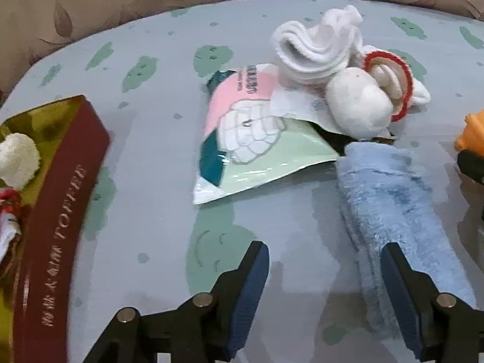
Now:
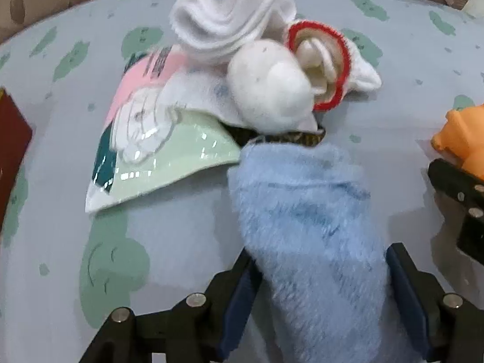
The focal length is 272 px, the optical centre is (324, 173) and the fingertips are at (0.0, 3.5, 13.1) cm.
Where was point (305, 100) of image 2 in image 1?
[388, 114]
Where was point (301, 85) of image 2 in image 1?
[386, 103]
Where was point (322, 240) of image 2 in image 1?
[403, 214]
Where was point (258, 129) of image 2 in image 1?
[353, 135]
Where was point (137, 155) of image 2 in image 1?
[247, 155]
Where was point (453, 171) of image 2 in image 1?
[477, 160]
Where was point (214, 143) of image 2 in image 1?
[316, 146]
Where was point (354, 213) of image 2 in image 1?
[423, 199]
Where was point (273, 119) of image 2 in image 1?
[368, 128]
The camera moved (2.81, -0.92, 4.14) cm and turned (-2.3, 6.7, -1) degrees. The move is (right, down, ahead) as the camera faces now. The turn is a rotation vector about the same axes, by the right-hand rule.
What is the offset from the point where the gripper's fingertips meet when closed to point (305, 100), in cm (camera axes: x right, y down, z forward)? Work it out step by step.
Same point in image 1: (388, 114)
Lens distortion: small
With the camera's turn undone = (388, 114) rotated by (2.3, -6.7, 1) degrees = (357, 105)
Disparity in x = 357 - 305 = 52 px
Pixels from centre = 357 - 324 = 33 px
Depth = (focal length · move right - pixels from centre · move ahead) / disparity = (272 · 2.81 - 33 · 4.14) / 52 = (764.32 - 136.62) / 52 = 627.7 / 52 = 12.1 cm
Right of the camera ≈ -0.9 cm
Down from the camera ≈ -3.4 cm
From the fingertips = (right, down, depth) - fingertips = (-0.9, -3.4, 12.1) - (0.0, 3.5, 13.1) = (-0.9, -6.9, -1.0) cm
Between the fingers? no
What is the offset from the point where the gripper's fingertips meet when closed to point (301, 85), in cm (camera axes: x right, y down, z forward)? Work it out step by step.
Same point in image 1: (386, 103)
Lens distortion: too large to triangulate
Estimated depth ≈ 11.1 cm
Right of the camera = (x - centre x) · depth / focal length = (301 - 324) · 11.1 / 272 = -0.9 cm
Down from the camera = (y - centre y) · depth / focal length = (85 - 173) · 11.1 / 272 = -3.6 cm
From the fingertips = (right, down, depth) - fingertips = (-0.9, -3.6, 11.1) - (0.0, 3.5, 13.1) = (-0.9, -7.1, -2.0) cm
Between the fingers? no
